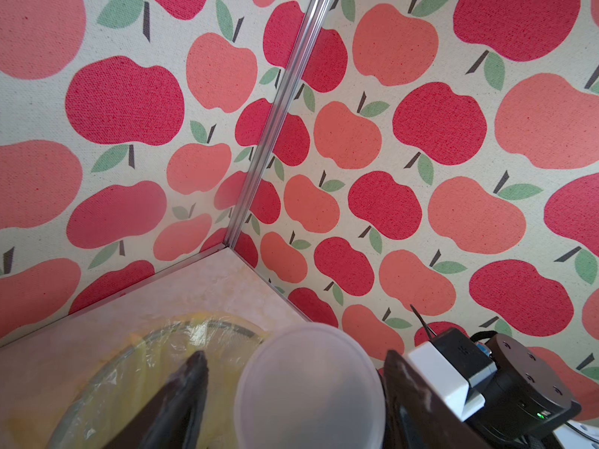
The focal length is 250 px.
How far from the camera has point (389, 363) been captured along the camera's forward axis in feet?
0.302

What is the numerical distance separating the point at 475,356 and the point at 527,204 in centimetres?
52.0

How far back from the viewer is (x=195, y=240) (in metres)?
0.749

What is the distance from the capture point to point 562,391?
184 mm

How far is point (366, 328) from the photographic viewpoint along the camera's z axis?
75.1cm

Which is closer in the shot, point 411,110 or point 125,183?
point 125,183

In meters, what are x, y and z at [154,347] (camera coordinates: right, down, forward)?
(-0.152, 0.121, 0.263)

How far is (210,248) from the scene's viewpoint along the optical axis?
2.767ft

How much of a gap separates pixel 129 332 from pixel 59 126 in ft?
1.240

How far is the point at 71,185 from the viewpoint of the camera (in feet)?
1.281

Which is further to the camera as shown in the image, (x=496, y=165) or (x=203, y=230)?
(x=203, y=230)

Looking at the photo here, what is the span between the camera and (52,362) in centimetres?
42.5

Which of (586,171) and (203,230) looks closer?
(586,171)

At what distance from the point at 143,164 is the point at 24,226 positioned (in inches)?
7.54

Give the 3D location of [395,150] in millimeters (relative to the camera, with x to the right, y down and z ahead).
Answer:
(230, -167, 600)

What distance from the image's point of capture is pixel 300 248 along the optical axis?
2.597ft

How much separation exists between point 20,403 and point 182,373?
52.4 cm
